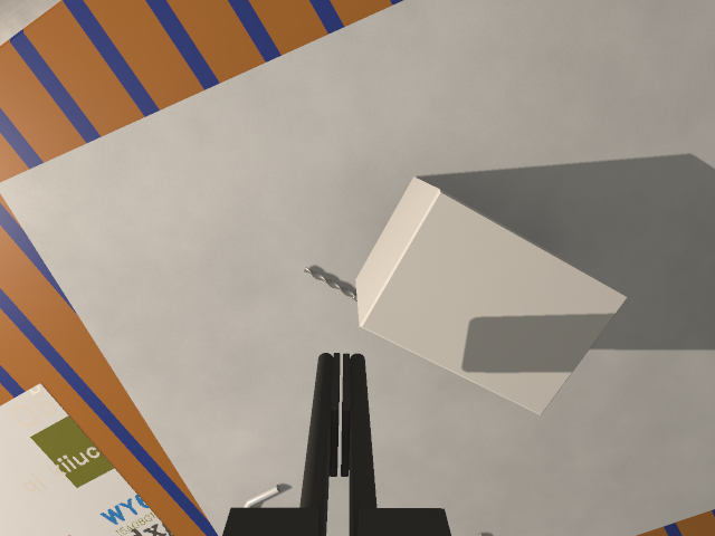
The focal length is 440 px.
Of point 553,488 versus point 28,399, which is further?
point 553,488

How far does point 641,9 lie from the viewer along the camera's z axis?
0.194 metres

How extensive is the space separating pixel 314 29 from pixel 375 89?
3.7 cm

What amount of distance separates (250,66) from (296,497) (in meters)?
0.233

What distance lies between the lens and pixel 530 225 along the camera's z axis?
8.60 inches

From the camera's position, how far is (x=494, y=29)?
0.637 ft

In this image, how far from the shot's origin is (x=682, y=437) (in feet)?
0.837

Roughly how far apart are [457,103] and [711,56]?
0.116m

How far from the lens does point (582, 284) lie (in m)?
0.163

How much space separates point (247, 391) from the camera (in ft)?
0.784

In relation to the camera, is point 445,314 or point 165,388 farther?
point 165,388

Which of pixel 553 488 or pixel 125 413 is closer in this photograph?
pixel 125 413

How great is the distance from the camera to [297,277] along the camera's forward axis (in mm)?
222

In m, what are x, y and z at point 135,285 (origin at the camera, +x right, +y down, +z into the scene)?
(-0.111, 0.009, 0.221)

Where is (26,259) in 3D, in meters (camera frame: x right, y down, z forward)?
(-0.163, -0.004, 0.217)

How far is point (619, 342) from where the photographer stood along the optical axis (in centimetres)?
23.7

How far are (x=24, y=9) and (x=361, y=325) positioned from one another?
0.947 m

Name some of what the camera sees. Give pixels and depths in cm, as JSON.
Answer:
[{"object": "box", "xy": [480, 298], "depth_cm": 16.4}]
